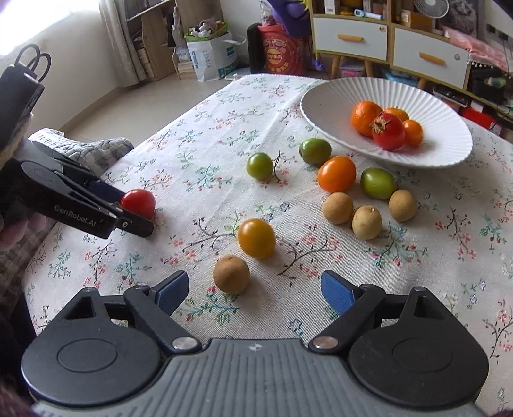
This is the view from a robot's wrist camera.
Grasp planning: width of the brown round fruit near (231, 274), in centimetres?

2.6

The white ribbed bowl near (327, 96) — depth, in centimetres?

27.0

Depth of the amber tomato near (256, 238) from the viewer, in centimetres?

17.0

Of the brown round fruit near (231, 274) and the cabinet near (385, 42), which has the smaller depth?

brown round fruit

